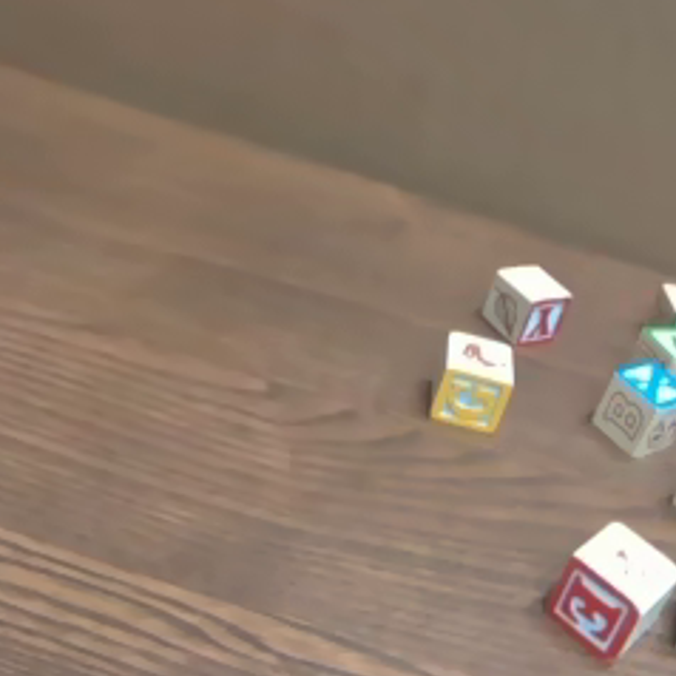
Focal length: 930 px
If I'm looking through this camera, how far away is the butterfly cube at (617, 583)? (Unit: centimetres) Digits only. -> 30.8
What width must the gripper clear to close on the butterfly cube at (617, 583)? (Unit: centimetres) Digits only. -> 3.3
